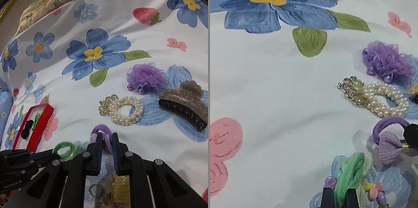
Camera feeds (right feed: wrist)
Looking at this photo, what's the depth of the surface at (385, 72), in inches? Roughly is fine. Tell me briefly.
Relative to the camera, the surface at (385, 72) sits at a depth of 10 inches.
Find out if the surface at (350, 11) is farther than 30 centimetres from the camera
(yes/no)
yes
